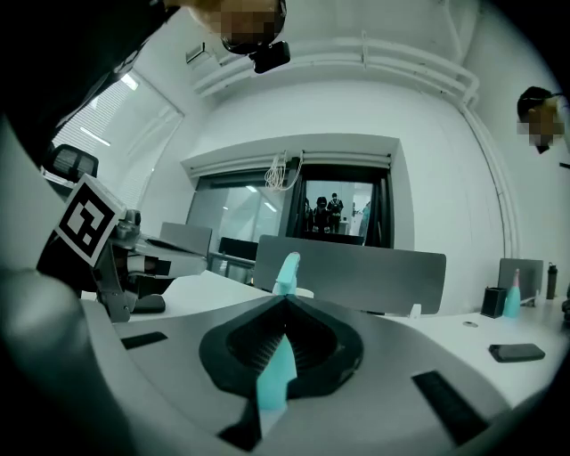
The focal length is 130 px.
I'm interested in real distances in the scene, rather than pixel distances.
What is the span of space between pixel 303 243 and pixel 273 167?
0.732 metres

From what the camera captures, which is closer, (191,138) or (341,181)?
(341,181)

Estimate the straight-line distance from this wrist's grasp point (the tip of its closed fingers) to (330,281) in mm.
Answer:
425

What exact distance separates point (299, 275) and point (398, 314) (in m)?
0.411

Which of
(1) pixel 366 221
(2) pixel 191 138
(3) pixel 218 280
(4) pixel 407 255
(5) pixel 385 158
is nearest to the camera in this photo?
(4) pixel 407 255

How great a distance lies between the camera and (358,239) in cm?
109.1

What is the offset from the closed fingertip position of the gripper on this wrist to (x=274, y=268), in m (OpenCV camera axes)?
(-0.041, 0.111, 0.447)

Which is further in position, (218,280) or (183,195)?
(183,195)

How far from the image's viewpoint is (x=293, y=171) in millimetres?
1054

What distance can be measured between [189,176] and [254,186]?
0.878m

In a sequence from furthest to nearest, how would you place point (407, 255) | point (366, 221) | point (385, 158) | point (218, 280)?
point (366, 221) → point (385, 158) → point (218, 280) → point (407, 255)

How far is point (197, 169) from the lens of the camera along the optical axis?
4.478ft

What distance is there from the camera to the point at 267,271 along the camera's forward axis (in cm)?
56.3

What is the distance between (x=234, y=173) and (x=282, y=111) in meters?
0.821

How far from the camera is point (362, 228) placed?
43.15 inches

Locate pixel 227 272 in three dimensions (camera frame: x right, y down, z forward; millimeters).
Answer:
(-726, 527, 1558)

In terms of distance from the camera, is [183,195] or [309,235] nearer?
[309,235]

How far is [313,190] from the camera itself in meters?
1.261

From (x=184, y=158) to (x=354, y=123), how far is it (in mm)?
1740

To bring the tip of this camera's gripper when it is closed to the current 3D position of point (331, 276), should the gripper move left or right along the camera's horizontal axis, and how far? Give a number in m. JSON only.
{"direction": "right", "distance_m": 0.175}

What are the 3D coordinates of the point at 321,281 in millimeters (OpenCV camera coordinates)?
(131, 196, 480)

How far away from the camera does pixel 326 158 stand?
3.143ft

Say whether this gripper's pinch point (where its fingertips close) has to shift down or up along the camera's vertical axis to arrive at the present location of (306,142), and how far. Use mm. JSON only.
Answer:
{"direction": "up", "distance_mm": 702}

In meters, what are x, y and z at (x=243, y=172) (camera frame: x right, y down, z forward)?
(-0.467, -0.629, 1.380)

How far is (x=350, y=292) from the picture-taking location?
0.437 metres

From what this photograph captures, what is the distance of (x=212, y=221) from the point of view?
1.561 meters
